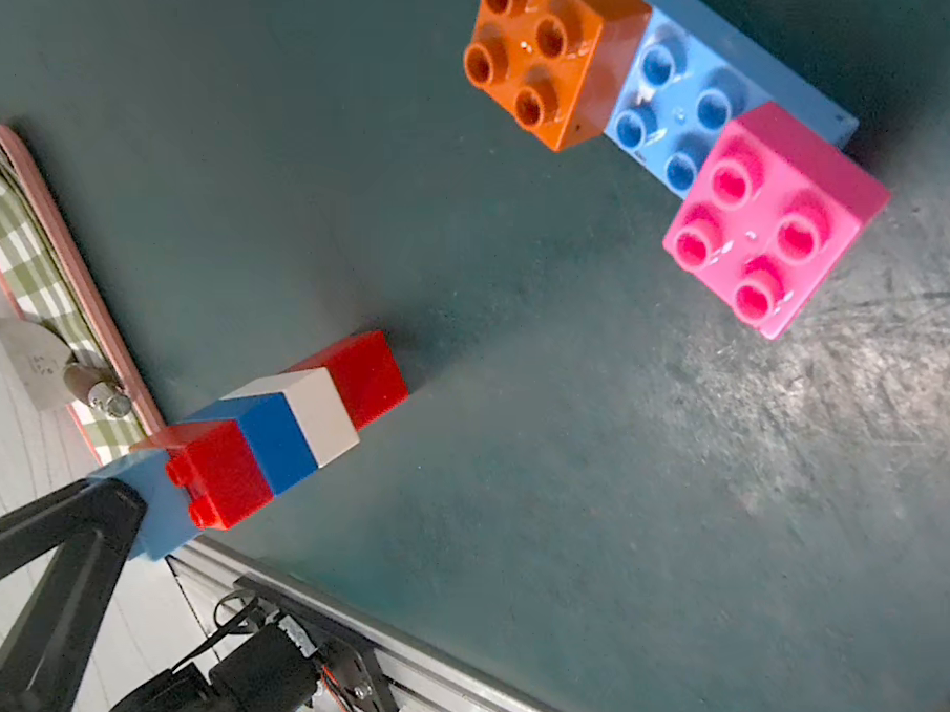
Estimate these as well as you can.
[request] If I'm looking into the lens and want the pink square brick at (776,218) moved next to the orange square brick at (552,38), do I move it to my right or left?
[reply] right
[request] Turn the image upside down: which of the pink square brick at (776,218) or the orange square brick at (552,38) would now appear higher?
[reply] the pink square brick
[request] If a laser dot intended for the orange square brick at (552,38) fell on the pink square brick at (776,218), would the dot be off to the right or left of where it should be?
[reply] right
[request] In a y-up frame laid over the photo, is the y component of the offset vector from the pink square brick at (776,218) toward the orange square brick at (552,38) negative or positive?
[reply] positive
